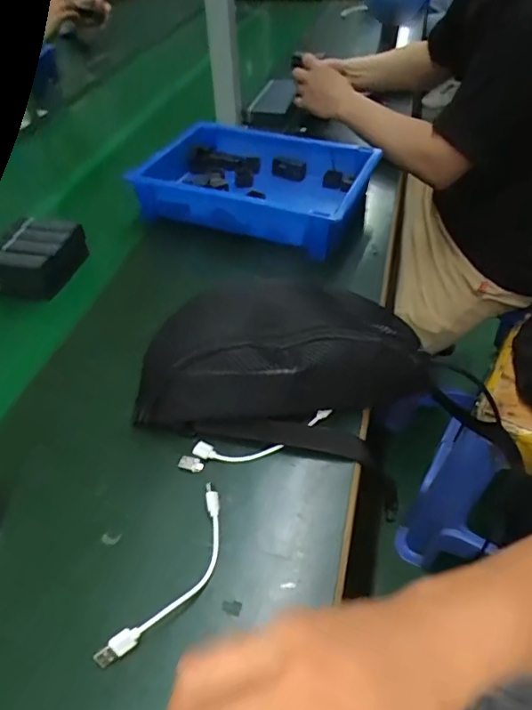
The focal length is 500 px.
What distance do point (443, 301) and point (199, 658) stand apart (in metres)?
0.82

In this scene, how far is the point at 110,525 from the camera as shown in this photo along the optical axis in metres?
0.41

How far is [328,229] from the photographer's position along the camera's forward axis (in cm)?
62.4

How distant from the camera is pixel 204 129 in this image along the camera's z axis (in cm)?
76.7

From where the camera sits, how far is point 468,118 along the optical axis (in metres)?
0.66

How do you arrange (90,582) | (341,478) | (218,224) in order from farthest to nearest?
(218,224), (341,478), (90,582)

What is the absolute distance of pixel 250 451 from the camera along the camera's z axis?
1.471ft

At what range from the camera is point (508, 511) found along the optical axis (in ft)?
2.75

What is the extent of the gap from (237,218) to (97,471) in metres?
0.36

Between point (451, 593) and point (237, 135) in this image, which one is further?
point (237, 135)

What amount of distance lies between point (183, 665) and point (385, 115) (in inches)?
31.53

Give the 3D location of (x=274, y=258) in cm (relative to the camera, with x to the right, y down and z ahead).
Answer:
(1.0, -11.9, 62.0)

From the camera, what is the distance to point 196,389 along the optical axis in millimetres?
450

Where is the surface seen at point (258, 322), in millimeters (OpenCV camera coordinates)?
(-7, -30, 457)

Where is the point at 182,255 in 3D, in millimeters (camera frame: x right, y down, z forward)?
(-105, -125, 631)

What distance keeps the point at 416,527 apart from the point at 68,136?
1560 millimetres

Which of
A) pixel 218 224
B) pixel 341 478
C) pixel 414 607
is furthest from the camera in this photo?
pixel 218 224

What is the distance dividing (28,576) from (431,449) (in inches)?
45.02

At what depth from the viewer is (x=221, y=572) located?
376 millimetres

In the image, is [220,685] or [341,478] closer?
[220,685]

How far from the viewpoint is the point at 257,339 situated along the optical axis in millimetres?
445

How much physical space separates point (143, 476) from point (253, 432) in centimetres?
10.4
